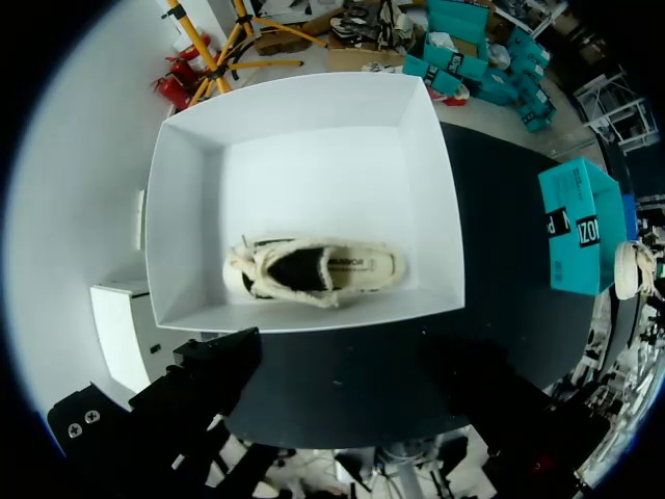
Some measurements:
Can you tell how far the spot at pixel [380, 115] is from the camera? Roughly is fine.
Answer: 12 in.
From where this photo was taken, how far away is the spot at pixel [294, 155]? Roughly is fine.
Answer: 13 in.
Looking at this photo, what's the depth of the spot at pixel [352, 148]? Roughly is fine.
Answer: 13 in.
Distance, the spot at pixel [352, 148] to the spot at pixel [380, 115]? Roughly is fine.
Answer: 3 in.
